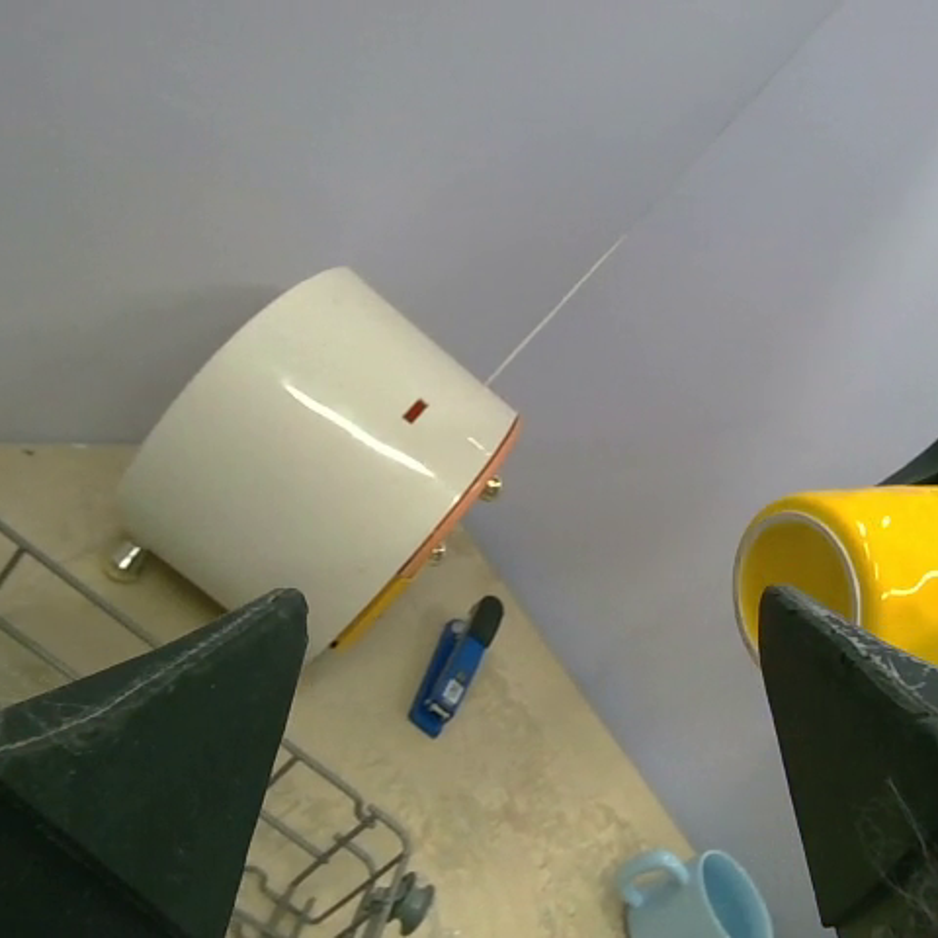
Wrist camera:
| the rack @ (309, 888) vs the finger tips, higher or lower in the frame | Lower |
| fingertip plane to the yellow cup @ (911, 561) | 8 centimetres |
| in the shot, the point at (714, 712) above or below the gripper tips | Below |
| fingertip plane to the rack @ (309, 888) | 5 centimetres |
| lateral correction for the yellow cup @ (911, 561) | Right |
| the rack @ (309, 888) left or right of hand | Left |
